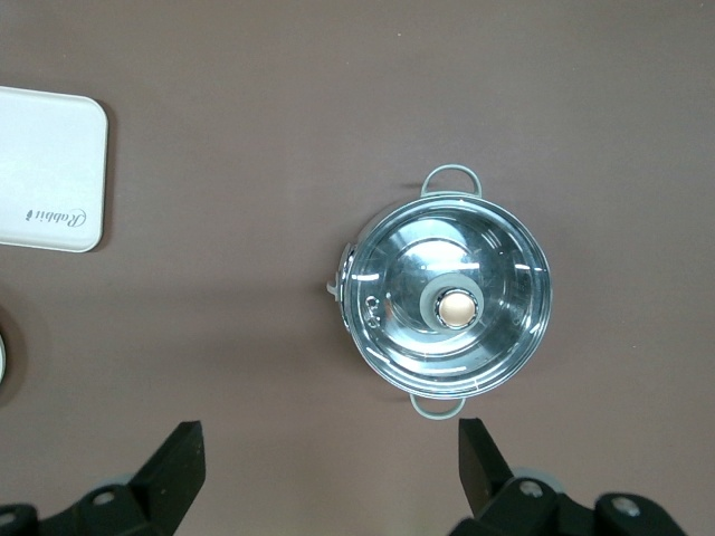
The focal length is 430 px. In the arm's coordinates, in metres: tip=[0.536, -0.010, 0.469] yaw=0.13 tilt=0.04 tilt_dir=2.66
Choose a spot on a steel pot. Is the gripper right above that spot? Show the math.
Steel pot: pixel (440, 289)
Where the gripper would land: (357, 292)
Offset right in the image: about 0.089 m
Offset up in the image: about 0.011 m
Image right, in the arm's axes = (cos(yaw), sin(yaw)) = (cos(0.13), sin(0.13)) = (0.992, 0.130)
Image up, in the arm's axes = (-sin(yaw), cos(yaw)) = (-0.130, 0.992)
Move = offset right * image right + offset up * image up = 0.089 * (0.992, 0.130) + 0.011 * (-0.130, 0.992) = (0.087, 0.022) m
Target = tip + move = (0.536, -0.010) + (0.087, 0.022) = (0.623, 0.012) m
Length of the move = sqrt(0.087^2 + 0.022^2) = 0.090 m
Lined up (within 0.02 m)? 0.090 >= 0.02, so no
